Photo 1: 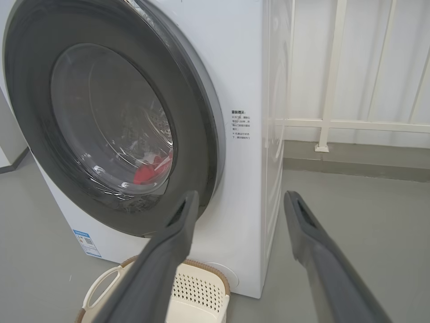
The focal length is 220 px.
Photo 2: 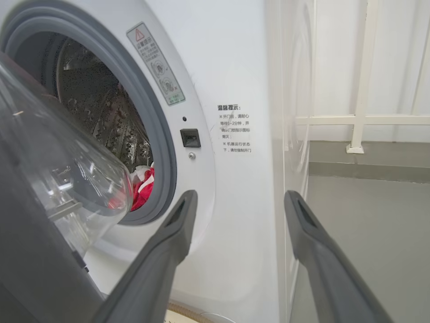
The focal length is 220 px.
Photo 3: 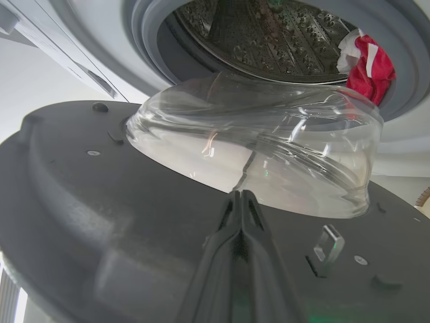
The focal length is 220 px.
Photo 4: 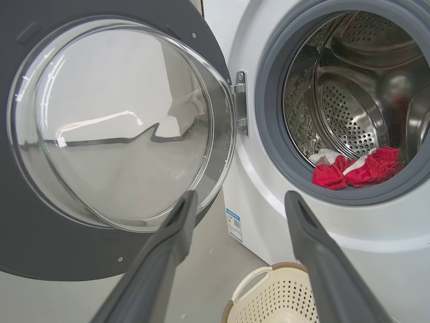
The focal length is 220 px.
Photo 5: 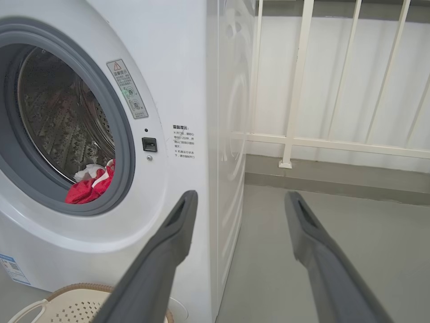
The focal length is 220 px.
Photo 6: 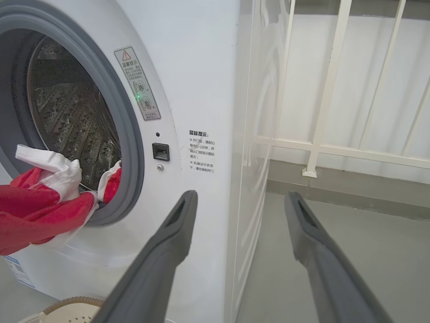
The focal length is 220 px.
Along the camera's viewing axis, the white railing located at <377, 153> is 91.2 cm out.
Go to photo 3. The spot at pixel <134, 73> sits 30.7 cm from the camera.
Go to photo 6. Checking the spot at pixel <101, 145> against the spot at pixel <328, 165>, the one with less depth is the spot at pixel <101, 145>.
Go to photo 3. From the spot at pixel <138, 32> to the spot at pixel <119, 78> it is 13.4 cm.
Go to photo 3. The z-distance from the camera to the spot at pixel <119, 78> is 31.9 cm.
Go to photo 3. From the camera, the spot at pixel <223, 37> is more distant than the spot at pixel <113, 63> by 11.0 cm.
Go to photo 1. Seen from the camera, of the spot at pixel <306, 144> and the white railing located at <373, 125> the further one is the spot at pixel <306, 144>.
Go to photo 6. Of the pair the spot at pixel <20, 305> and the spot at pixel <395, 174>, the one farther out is the spot at pixel <395, 174>.
